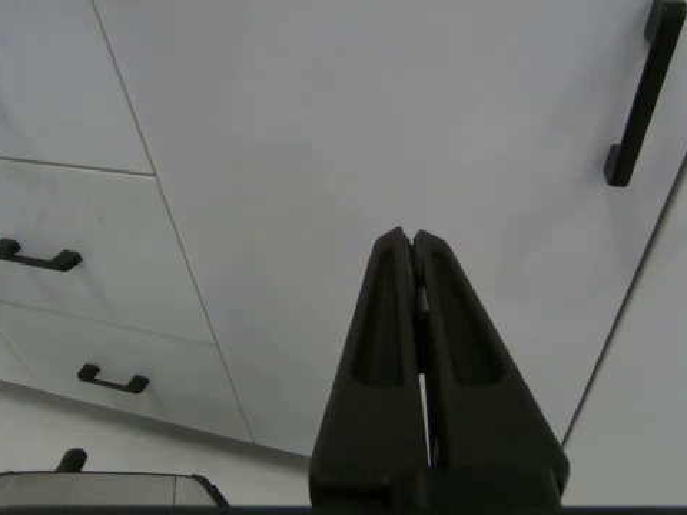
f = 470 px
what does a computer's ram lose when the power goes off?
it loses the data it was temporarily holding, since ordinary ram needs power to keep it.

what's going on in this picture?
a closed black gripper is pointed at white cabinets and drawers with black handles, seen at a tilted angle.

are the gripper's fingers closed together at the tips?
yes, the tips are touching or very nearly touching.

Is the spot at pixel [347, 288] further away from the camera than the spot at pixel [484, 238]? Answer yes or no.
yes

